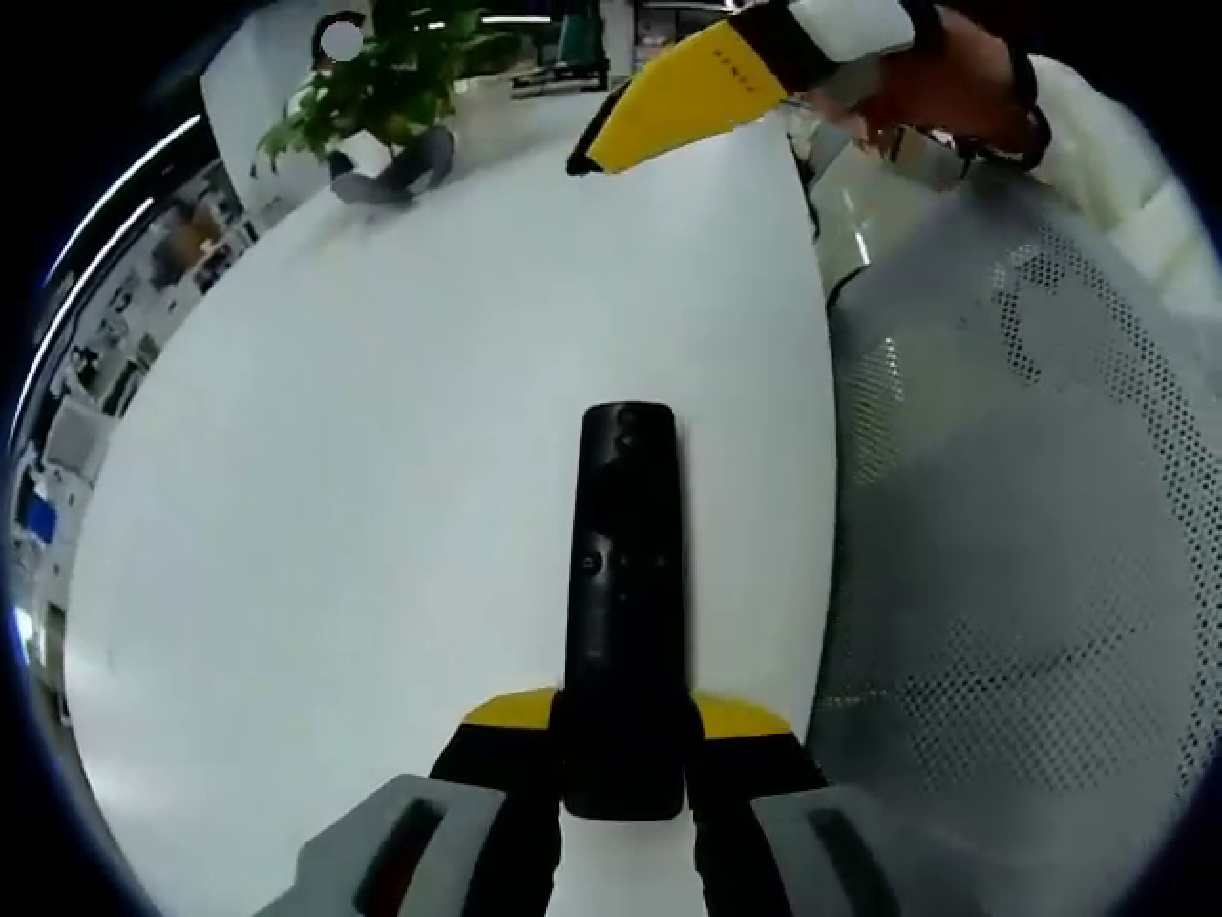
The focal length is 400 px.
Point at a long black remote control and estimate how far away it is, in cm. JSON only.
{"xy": [625, 702], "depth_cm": 10.2}
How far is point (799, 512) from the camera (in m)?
0.151
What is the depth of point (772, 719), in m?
0.083
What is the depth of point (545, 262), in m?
0.240
